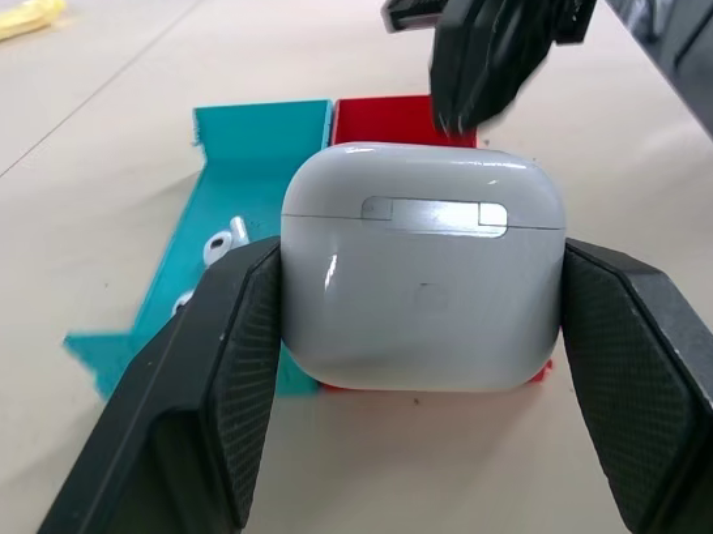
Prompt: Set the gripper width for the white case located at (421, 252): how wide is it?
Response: 1.9 inches.

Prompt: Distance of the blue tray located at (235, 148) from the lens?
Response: 11.3 inches.

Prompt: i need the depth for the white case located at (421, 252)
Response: 3.5 inches.

